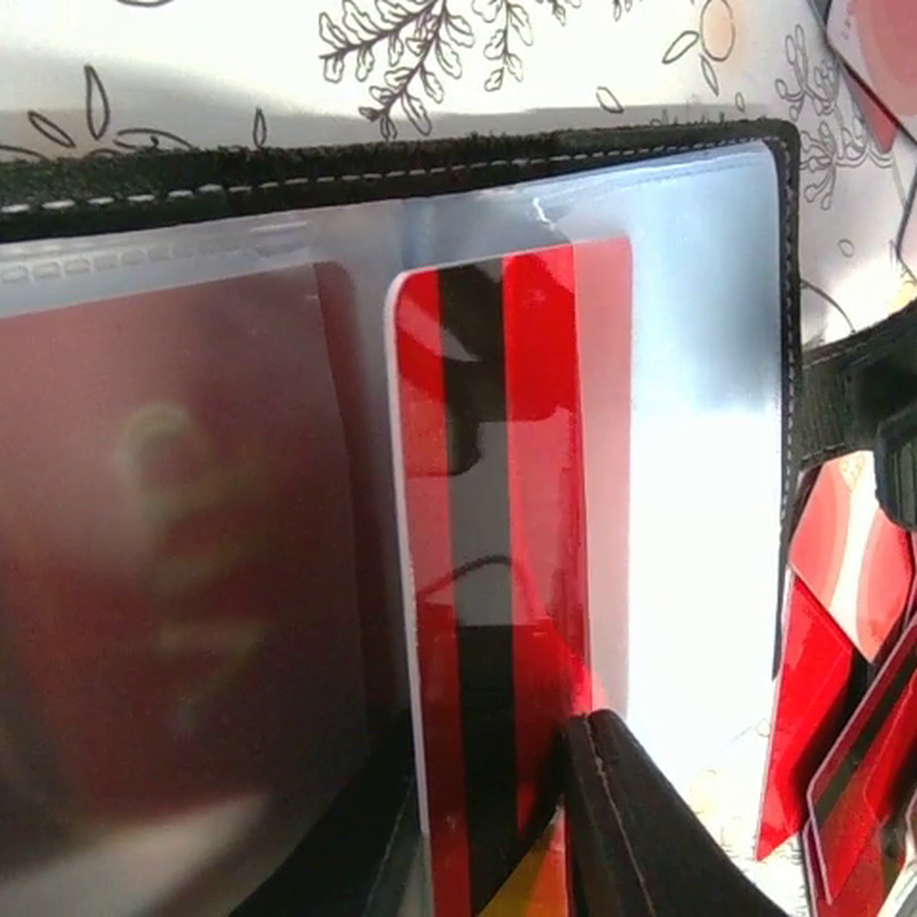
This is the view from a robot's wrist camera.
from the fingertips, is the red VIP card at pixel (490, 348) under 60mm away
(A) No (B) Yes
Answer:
(B)
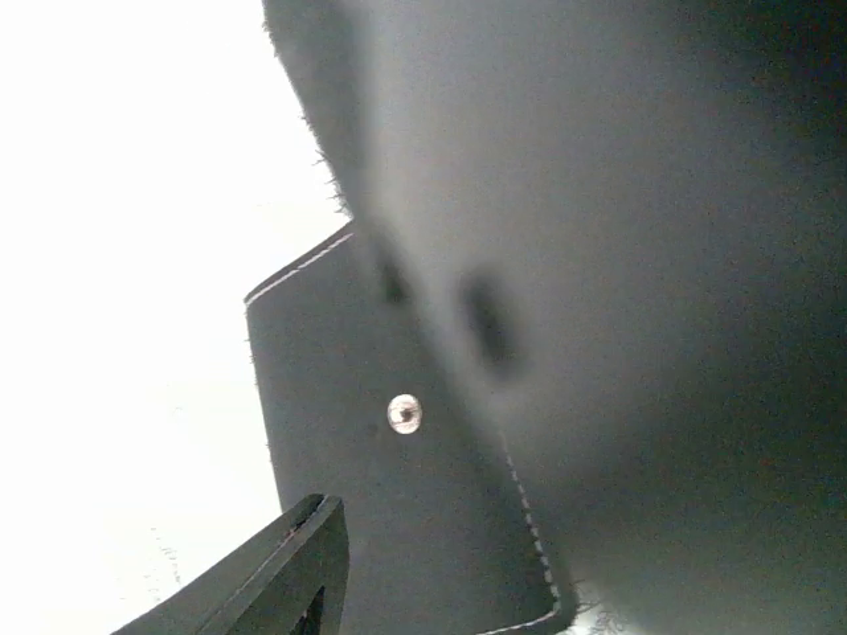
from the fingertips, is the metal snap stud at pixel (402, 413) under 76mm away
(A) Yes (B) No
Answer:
(A)
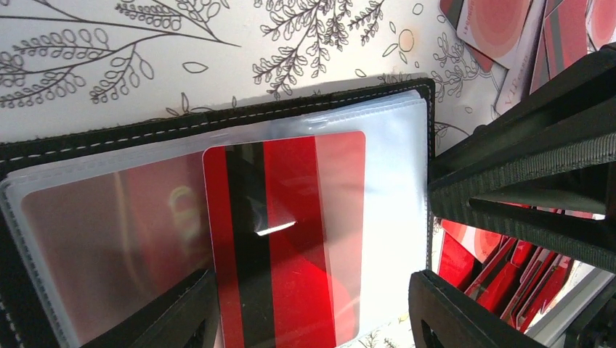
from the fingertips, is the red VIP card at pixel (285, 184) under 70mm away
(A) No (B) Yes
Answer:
(B)
